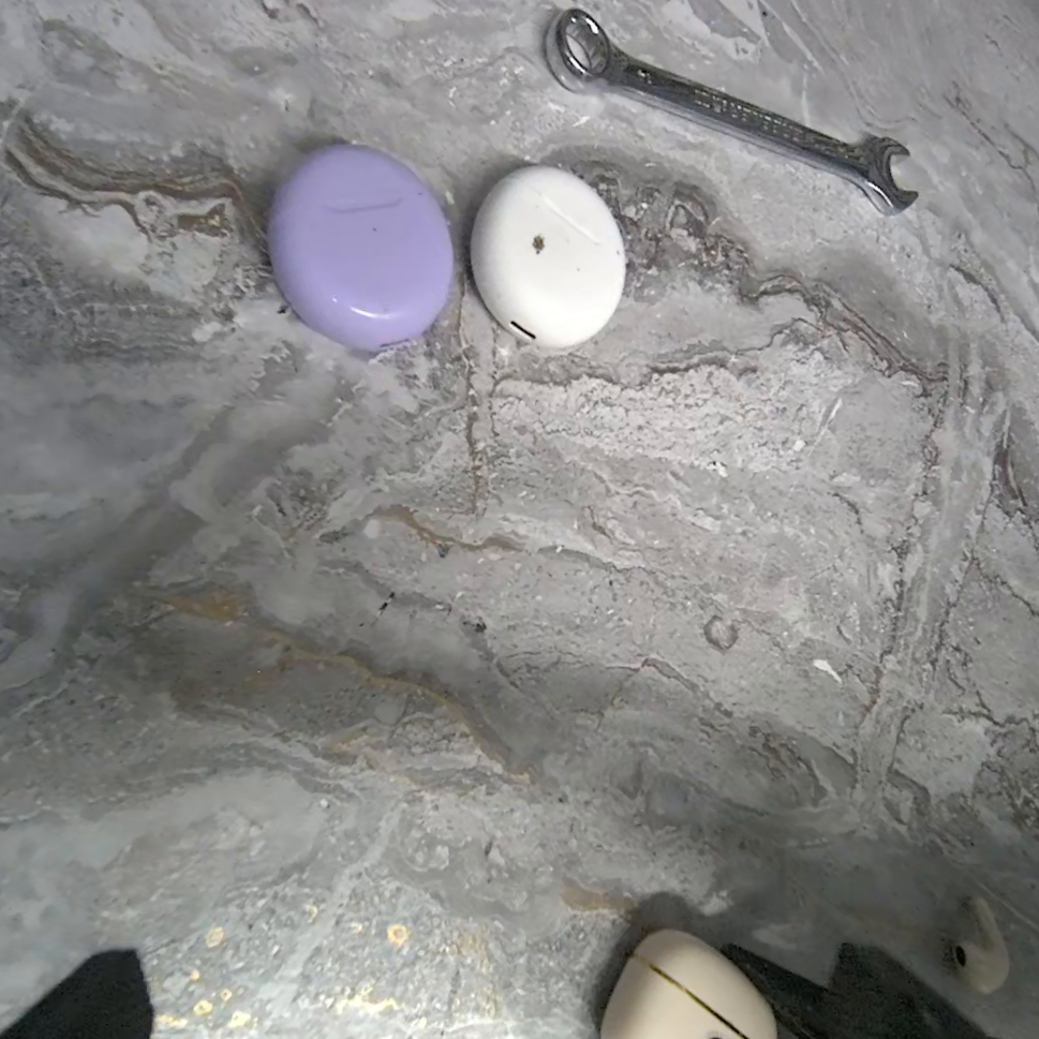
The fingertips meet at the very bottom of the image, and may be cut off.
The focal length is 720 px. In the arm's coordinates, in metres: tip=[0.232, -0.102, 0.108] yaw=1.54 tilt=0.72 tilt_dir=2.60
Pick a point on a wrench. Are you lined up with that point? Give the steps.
Wrench: pixel (729, 112)
Where the gripper would land if lowered straight down: (331, 853)
Offset right in the image ≈ 0.140 m
Offset up in the image ≈ 0.239 m
Image right, in the arm's axes = (cos(yaw), sin(yaw)) = (cos(1.54), sin(1.54)) = (0.031, 1.000)
Image up, in the arm's axes = (-sin(yaw), cos(yaw)) = (-1.000, 0.031)
Move = offset right * image right + offset up * image up = 0.140 * (0.031, 1.000) + 0.239 * (-1.000, 0.031) = (-0.235, 0.147) m
Goal = tip + move = (0.232, -0.102) + (-0.235, 0.147) = (-0.003, 0.045) m
Distance to move = sqrt((-0.235)^2 + 0.147^2) = 0.277 m
Lined up (within 0.02 m)? 0.277 >= 0.02, so no
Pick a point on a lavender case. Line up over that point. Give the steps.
Lavender case: pixel (359, 246)
Where the gripper would land if lowered straight down: (331, 853)
Offset right in the image ≈ -0.001 m
Offset up in the image ≈ 0.146 m
Image right, in the arm's axes = (cos(yaw), sin(yaw)) = (cos(1.54), sin(1.54)) = (0.031, 1.000)
Image up, in the arm's axes = (-sin(yaw), cos(yaw)) = (-1.000, 0.031)
Move = offset right * image right + offset up * image up = -0.001 * (0.031, 1.000) + 0.146 * (-1.000, 0.031) = (-0.146, 0.004) m
Goal = tip + move = (0.232, -0.102) + (-0.146, 0.004) = (0.086, -0.098) m
Distance to move = sqrt((-0.146)^2 + 0.004^2) = 0.146 m
Lined up already (within 0.02 m)? 0.146 >= 0.02, so no
